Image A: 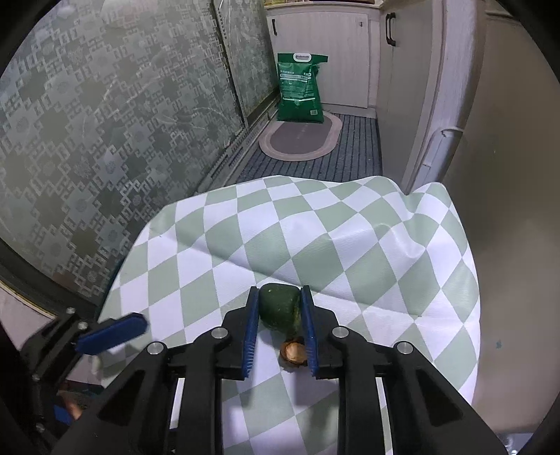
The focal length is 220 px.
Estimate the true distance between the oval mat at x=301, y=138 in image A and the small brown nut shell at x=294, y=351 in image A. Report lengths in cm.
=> approximately 105.3 cm
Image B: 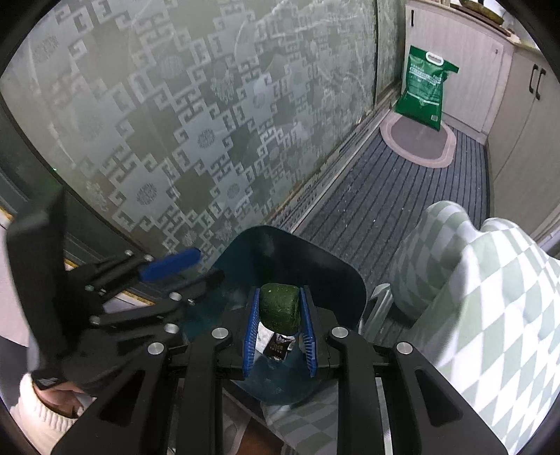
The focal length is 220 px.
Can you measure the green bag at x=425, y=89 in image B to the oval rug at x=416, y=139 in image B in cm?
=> approximately 30.7 cm
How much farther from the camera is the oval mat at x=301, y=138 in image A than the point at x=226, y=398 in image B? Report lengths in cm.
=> 60.4 cm
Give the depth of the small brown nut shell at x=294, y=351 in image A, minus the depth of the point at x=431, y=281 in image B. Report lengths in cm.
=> -5.0 cm
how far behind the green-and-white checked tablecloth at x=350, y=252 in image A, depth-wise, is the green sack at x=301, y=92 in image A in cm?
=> approximately 82.4 cm
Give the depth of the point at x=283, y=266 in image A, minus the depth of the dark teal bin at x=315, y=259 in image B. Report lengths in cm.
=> -18.7 cm
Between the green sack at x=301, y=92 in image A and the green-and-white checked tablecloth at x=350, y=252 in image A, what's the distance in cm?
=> approximately 113.7 cm
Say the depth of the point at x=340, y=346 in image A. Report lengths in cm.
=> approximately 7.1 cm
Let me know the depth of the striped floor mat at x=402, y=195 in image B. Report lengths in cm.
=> approximately 64.7 cm
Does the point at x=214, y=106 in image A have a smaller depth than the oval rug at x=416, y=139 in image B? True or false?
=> true
